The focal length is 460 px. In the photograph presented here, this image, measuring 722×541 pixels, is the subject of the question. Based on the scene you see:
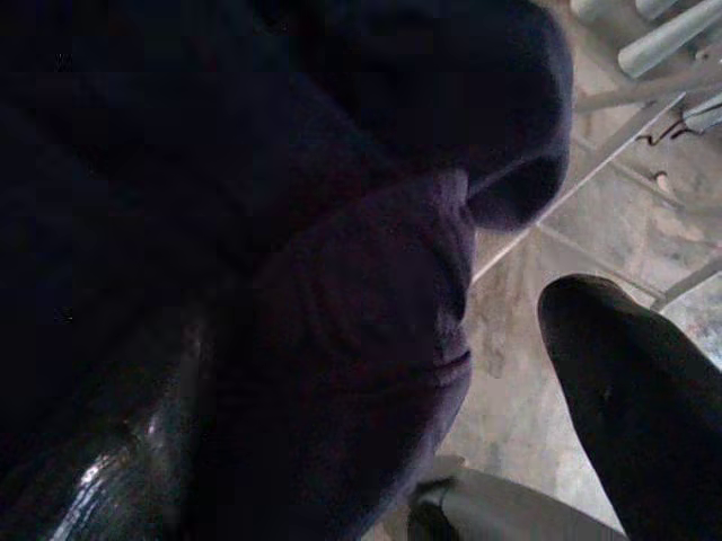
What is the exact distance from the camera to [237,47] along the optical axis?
11.0cm

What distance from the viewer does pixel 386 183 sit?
4.42 inches

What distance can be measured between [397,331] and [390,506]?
0.033m

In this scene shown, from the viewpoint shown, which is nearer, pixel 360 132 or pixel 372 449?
pixel 372 449

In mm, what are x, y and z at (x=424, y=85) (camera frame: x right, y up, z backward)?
(16, 49, -122)

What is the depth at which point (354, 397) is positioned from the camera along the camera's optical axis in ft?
0.288

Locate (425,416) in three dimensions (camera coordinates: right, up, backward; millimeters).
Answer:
(12, -28, -87)

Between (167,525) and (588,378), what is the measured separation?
73mm

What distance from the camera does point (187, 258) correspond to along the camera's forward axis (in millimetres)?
104

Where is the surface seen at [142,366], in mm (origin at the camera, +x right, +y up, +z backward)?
(-32, -14, -66)

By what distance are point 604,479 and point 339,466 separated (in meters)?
0.045

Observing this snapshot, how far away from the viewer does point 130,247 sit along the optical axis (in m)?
0.100

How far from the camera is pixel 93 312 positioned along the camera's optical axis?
8.9 centimetres

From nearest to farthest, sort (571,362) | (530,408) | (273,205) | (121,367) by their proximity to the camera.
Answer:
(121,367) < (571,362) < (273,205) < (530,408)

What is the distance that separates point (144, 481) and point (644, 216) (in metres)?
1.208

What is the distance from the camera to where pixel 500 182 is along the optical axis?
0.118 m

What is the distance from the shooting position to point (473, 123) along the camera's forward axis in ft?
0.389

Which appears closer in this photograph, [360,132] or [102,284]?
[102,284]

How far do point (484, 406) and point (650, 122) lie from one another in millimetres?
541

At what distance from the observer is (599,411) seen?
0.245 feet

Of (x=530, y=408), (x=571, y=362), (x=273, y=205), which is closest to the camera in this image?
(x=571, y=362)

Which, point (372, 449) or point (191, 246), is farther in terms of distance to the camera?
point (191, 246)
